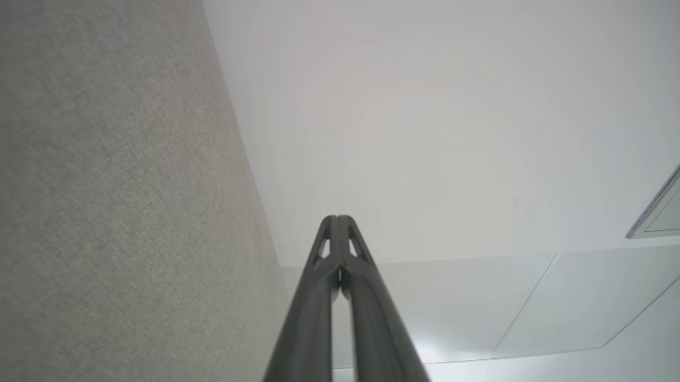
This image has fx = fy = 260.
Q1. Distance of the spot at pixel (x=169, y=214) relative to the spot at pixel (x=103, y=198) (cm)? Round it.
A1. 6 cm

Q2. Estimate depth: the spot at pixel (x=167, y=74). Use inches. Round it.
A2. 9 in

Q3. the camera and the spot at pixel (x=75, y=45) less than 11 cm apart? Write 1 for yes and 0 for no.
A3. 0

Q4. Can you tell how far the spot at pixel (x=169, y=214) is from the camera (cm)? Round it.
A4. 21 cm

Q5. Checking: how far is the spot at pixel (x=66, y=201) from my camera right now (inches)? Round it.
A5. 5 in

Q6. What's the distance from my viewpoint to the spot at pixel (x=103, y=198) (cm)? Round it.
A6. 15 cm

